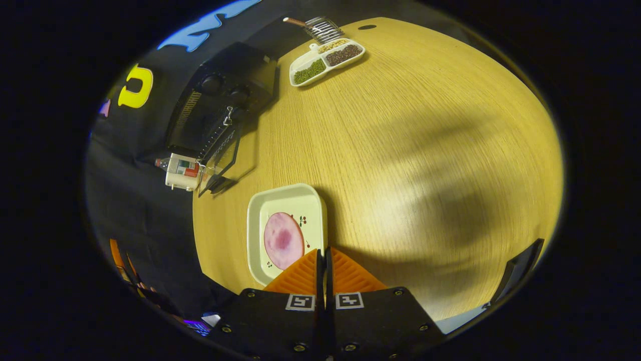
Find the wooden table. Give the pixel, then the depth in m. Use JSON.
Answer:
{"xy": [425, 150], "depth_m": 0.117}

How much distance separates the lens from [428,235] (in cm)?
10.3

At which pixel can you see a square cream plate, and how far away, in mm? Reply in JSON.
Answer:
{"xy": [288, 196], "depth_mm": 188}

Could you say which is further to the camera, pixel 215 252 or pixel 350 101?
pixel 215 252

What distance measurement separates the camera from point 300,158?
20.3 centimetres

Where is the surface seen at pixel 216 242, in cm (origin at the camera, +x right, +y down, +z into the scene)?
(-28.8, 18.2, 34.0)

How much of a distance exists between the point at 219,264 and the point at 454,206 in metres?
0.50

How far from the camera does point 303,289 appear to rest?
0.259 ft

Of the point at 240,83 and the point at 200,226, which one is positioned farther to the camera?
the point at 200,226

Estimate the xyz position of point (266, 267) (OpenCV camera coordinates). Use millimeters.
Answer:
(-76, 131, 184)

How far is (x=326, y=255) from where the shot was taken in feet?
0.40

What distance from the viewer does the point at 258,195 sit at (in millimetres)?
201

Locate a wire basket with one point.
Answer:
(320,27)

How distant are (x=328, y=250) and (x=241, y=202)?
21.7 cm

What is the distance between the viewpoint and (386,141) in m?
0.14

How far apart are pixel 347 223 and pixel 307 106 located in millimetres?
197

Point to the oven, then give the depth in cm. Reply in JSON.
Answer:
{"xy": [220, 95], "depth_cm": 21.2}

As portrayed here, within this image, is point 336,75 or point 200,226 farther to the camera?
point 200,226

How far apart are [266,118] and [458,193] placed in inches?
13.15

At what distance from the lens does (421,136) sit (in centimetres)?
12.0

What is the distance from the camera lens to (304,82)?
214mm
